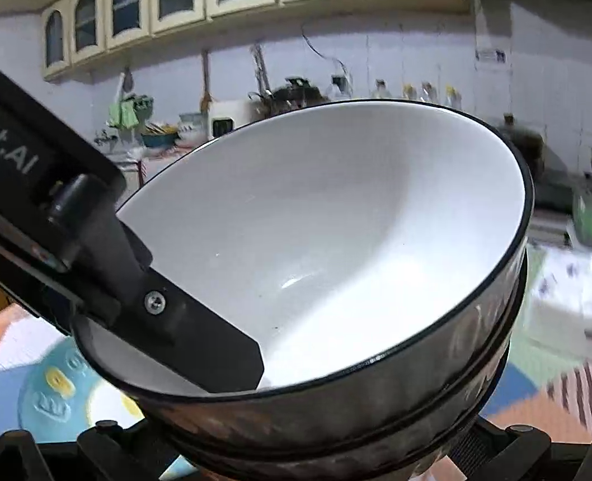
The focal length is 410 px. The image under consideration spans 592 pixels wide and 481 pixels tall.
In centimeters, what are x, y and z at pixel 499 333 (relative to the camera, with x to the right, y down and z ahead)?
(4.3, 1.8, 7.9)

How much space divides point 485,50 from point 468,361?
1.796m

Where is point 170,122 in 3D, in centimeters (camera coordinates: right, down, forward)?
(-70.2, -68.4, 224.9)

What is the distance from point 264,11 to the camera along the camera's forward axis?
1.612 meters

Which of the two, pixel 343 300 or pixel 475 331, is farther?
pixel 343 300

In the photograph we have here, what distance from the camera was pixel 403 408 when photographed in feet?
0.225

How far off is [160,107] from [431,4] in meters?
1.538

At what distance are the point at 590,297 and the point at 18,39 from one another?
298.5cm

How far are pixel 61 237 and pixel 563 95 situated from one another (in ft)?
6.066

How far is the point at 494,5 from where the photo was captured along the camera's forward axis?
4.585 ft

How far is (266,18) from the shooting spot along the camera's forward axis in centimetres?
173.3

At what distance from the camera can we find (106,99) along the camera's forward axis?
2.416 metres

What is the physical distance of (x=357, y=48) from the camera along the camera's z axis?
171.1cm

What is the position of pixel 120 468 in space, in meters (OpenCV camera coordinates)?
(-0.033, 0.041, 0.065)

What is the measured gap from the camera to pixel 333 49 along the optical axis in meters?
1.755

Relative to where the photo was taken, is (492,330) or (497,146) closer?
(492,330)

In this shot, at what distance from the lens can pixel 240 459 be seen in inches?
2.78

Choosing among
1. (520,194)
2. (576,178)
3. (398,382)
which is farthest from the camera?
(576,178)

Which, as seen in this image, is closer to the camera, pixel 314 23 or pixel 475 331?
pixel 475 331

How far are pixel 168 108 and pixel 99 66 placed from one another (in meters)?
0.668

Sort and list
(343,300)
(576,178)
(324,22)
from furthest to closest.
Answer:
(324,22) → (576,178) → (343,300)

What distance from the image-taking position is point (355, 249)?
15.5 cm

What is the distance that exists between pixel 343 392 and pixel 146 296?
4.9 centimetres
